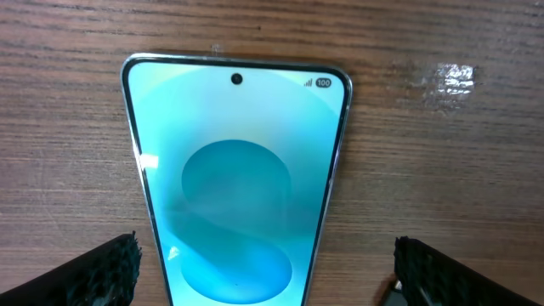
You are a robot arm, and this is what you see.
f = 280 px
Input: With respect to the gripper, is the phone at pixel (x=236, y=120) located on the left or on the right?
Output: left
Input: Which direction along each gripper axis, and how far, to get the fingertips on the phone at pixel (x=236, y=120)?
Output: 11 mm left / 42 mm up / 15 mm forward
